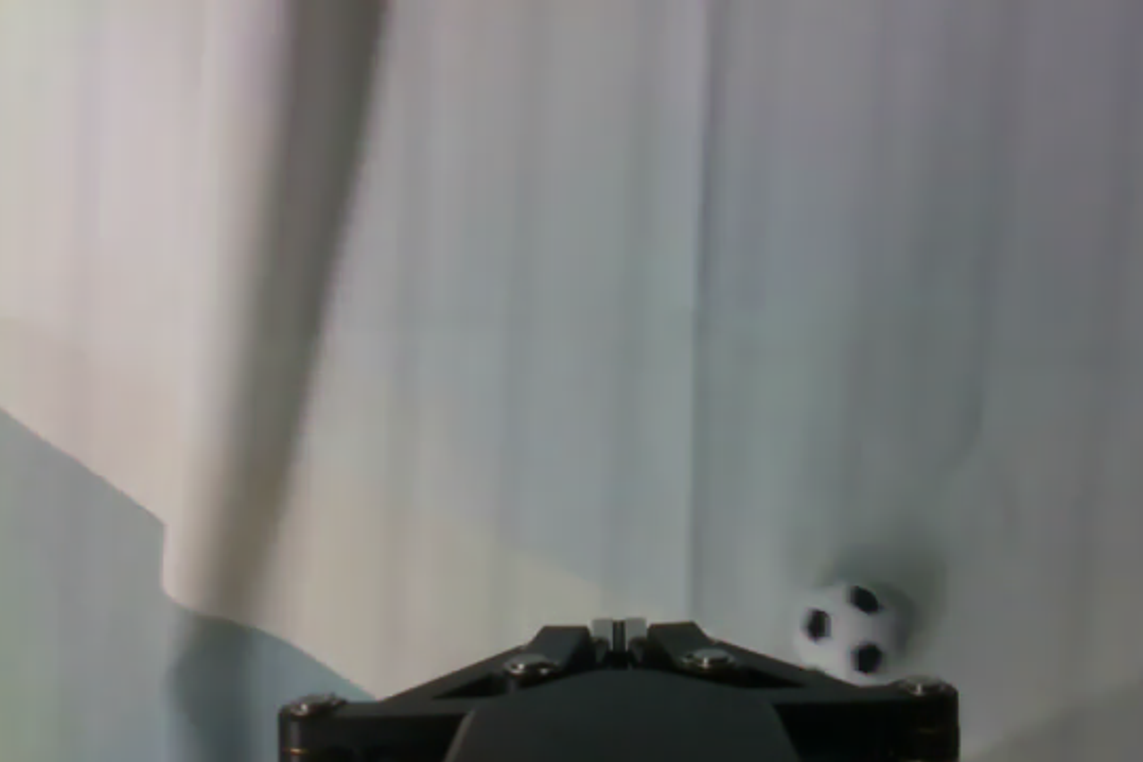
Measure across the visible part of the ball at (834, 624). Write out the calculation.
Physical span ≈ 3.4 cm
Opposite edges: (797, 615), (904, 642)
Span in pixels = sqrt((904 - 797)^2 + (642 - 615)^2) = 110 px
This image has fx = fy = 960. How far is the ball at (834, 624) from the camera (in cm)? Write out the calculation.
Distance from the camera = focal length * physical span / span in pixels = 960 * 3.4 / 110 = 29.7 cm
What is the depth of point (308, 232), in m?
0.33
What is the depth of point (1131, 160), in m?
0.32
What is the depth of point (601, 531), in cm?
33.6
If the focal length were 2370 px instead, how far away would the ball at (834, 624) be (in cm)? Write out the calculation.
Distance from the camera = focal length * physical span / span in pixels = 2370 * 3.4 / 110 = 73.3 cm
